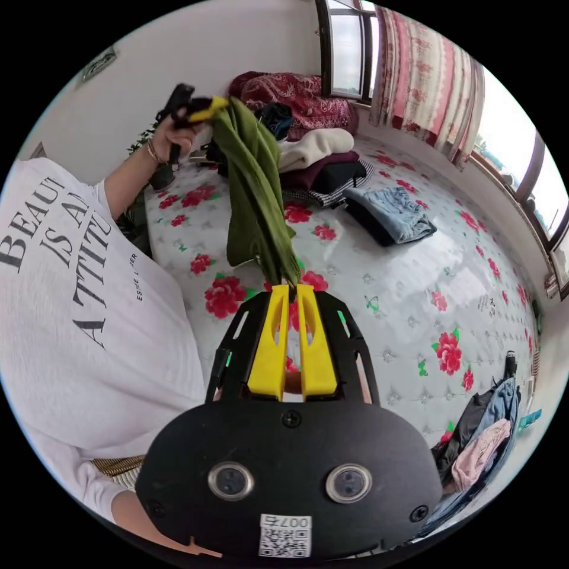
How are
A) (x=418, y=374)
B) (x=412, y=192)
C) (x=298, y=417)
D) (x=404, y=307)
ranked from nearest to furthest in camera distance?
1. (x=298, y=417)
2. (x=418, y=374)
3. (x=404, y=307)
4. (x=412, y=192)

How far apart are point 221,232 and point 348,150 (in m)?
0.615

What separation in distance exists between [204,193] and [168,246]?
1.146ft

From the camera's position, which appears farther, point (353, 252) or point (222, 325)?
point (353, 252)

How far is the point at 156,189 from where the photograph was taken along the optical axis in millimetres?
766

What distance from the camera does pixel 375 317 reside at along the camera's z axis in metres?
0.402

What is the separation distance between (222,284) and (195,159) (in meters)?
1.028

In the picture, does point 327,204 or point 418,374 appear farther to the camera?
point 327,204

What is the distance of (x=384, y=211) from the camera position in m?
0.444

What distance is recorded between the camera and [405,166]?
834 mm

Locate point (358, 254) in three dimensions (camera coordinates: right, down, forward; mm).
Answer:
(240, -111, 493)

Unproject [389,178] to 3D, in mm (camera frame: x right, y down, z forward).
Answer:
(635, -661, 737)

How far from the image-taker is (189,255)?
52.4 centimetres

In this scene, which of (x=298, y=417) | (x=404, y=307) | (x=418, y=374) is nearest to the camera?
(x=298, y=417)

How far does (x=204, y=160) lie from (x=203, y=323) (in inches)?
41.77

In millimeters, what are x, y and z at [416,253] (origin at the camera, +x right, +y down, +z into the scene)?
(492, -130, 490)

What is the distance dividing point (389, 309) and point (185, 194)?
104.7 centimetres

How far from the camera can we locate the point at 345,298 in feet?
1.406

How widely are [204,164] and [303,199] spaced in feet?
2.712

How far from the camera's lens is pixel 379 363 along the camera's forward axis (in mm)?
349

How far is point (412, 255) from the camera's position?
1.597ft

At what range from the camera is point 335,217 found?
0.572 m

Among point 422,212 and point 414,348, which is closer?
point 414,348
